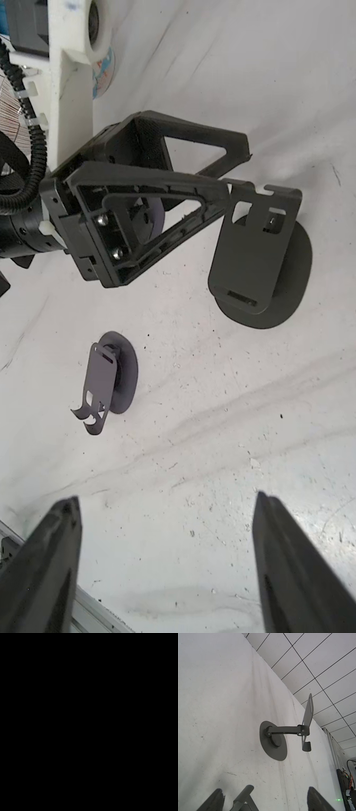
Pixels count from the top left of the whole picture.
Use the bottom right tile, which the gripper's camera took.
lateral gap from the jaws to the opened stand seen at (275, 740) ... 3.1 cm to the right.
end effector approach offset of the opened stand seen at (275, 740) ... 14.0 cm.
